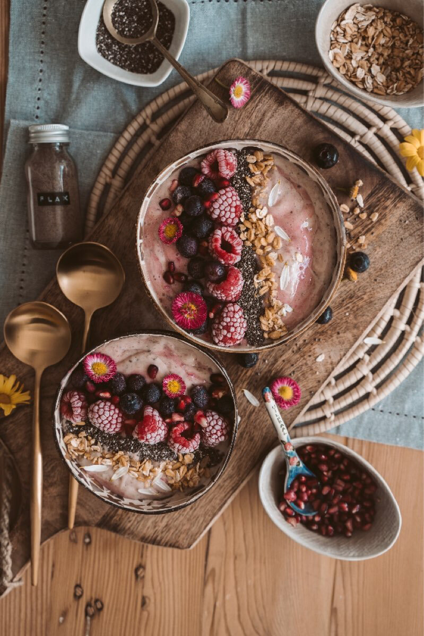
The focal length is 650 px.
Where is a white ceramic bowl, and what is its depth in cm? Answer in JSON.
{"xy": [335, 542], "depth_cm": 47.6}
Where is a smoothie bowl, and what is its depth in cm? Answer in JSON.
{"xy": [240, 245], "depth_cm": 41.9}
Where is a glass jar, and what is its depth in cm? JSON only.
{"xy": [53, 188], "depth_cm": 46.6}
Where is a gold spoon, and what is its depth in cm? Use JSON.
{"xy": [89, 292], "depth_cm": 45.5}
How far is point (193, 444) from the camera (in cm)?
43.7
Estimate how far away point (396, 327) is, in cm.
48.9
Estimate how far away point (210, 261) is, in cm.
42.4
